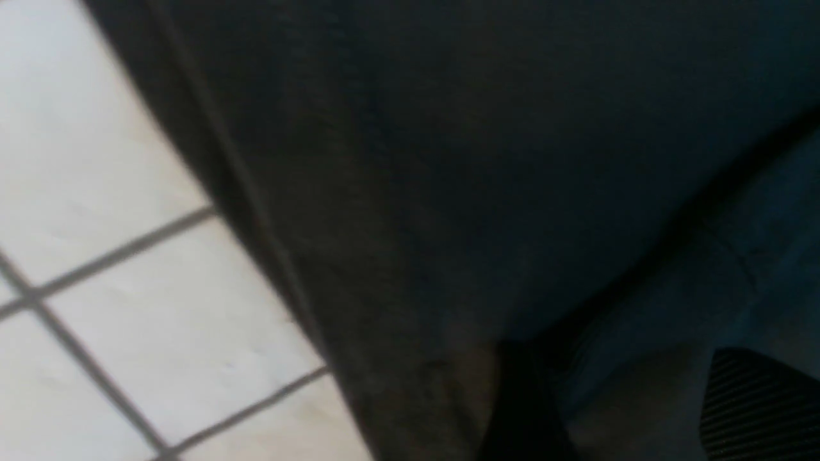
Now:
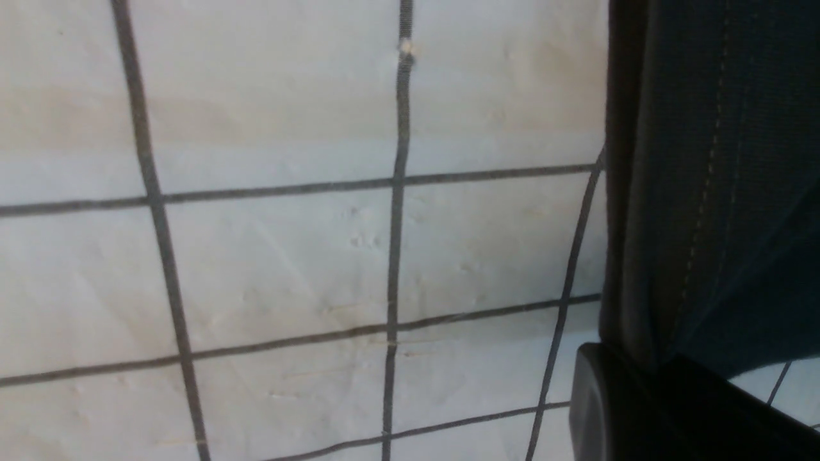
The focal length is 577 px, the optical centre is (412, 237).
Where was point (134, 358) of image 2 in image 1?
out of view
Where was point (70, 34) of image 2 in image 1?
out of view
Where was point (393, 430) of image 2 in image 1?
out of view
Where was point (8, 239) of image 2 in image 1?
out of view
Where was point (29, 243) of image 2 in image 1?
out of view
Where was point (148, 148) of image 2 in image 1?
out of view
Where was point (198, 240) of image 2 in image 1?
out of view
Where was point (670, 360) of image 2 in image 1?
on the gripper
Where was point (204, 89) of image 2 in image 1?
out of view
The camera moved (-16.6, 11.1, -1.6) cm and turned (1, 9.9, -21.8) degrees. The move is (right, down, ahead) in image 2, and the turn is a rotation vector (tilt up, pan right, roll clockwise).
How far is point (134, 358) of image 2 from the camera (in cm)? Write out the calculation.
In image 1: out of view, so can't triangulate
Depth by eye ~ 12.9 cm
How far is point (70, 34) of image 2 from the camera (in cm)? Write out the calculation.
In image 1: out of view, so can't triangulate
Depth by eye ~ 9.6 cm
